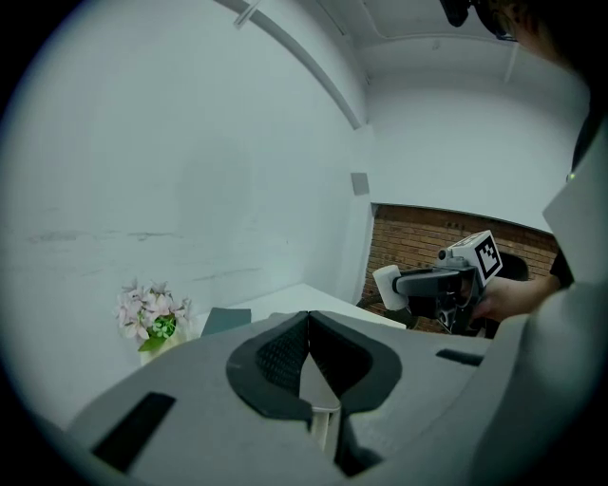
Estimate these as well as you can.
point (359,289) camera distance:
1435 mm
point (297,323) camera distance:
89 mm
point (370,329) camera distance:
68 mm
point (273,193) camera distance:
611 mm
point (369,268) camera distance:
1463 mm
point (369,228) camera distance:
1355 mm
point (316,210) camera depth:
887 mm
